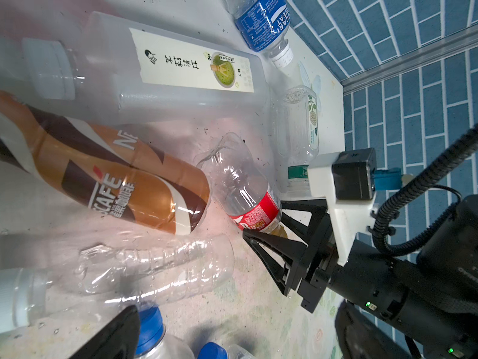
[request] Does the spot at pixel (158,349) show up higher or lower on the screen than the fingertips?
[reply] lower
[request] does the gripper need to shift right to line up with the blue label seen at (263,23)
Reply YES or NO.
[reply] YES
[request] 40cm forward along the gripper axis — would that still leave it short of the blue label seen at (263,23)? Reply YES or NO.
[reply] NO
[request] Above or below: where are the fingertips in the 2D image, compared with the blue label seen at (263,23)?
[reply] below
